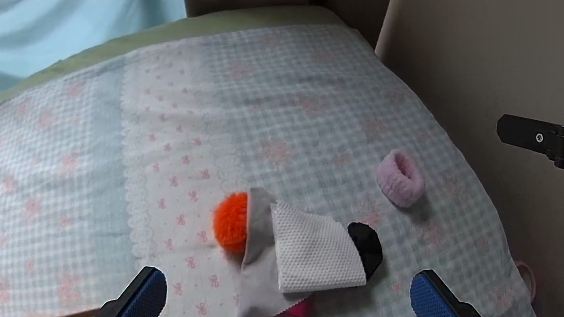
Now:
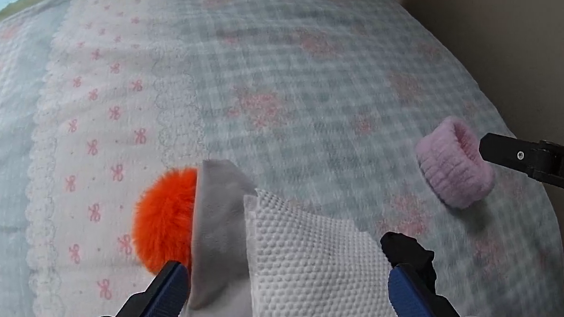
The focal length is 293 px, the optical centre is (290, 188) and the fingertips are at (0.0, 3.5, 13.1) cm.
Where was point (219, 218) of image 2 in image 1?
[259, 215]
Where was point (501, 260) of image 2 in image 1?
[442, 240]
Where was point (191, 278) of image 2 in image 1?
[246, 245]
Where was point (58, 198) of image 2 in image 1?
[153, 213]
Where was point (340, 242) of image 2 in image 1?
[321, 226]
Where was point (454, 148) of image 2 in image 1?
[393, 169]
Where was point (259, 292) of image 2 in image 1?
[279, 249]
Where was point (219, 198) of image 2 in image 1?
[258, 205]
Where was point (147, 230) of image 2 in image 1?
[222, 223]
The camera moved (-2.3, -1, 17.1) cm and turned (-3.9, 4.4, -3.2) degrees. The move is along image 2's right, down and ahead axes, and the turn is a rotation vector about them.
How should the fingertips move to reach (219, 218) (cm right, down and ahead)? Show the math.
Same point in image 1: (259, 215)
Lens distortion: small
Without the rotation = (259, 215) rotated by (3.9, -4.4, 3.2) degrees = (235, 193)
Disparity in y = 193 - 218 = -25 px
Pixels from centre = 193 - 188 = 5 px
Depth = (focal length × move down - pixels from centre × move ahead) / disparity = (293 × (-1) - 5 × 17.1) / (-25) = (-293 - 85.5) / (-25) = -378.5 / (-25) = 15.1 cm
Right of the camera = (x - centre x) × depth / focal length = (219 - 290) × 15.1 / 293 = -3.7 cm
Down from the camera = (y - centre y) × depth / focal length = (218 - 188) × 15.1 / 293 = 1.5 cm
Offset = (right, down, depth) - fingertips = (-3.7, 1.5, 15.1) - (0.0, 3.5, 13.1) = (-3.7, -2.0, 2.0) cm
Between the fingers? no
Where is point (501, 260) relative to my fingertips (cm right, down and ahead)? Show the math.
Same point in image 1: (442, 240)
Lens distortion: too large to triangulate
Depth ≈ 22.8 cm
Right of the camera ≈ 21.0 cm
Down from the camera ≈ 7.2 cm
Offset = (right, down, depth) - fingertips = (21.0, 7.2, 22.8) - (0.0, 3.5, 13.1) = (21.0, 3.7, 9.7) cm
Between the fingers? no
